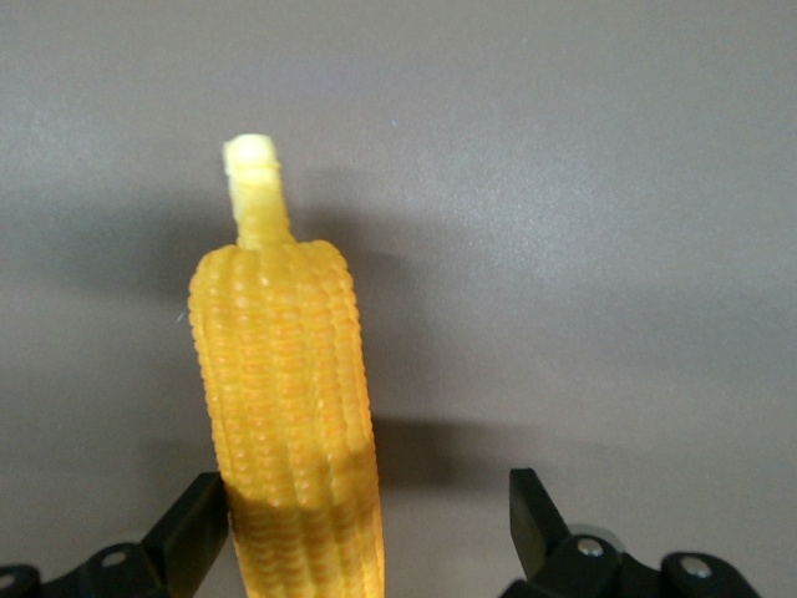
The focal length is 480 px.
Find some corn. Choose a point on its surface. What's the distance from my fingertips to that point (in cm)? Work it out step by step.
Where the fingertips would meet: pixel (369, 476), depth ~ 16.4 cm
Corn: pixel (272, 308), depth ~ 12.4 cm
Forward = object depth - fingertip depth = 12.4 - 16.4 = -4.0 cm
Right of the fingertips ~ -2.2 cm
Down from the fingertips ~ -5.8 cm
Distance = sqrt(forward**2 + right**2 + down**2) = sqrt((-4.0)**2 + (-2.2)**2 + (-5.8)**2) = 7.4 cm
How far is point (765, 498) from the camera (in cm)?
18.2
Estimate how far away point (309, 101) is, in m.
0.157
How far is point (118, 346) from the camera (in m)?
0.167
